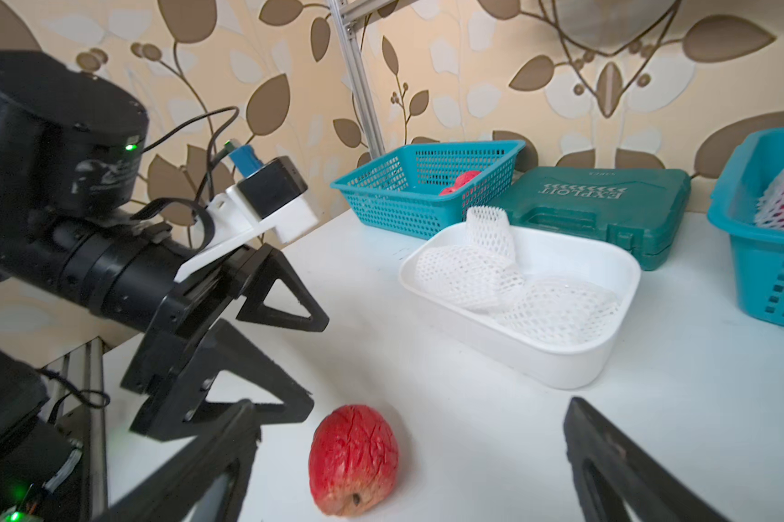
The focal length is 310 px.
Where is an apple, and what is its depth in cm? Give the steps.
Location: (354, 461)
Edges: (308, 461), (399, 461)
Apparent size = 399 − 308 = 91 px
True size ≈ 6.8 cm
Distance = focal length × true size / apparent size = 310 × 6.8 / 91 = 23.2 cm
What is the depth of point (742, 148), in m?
0.340
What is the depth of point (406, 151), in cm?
79.8
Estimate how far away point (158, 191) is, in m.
0.607
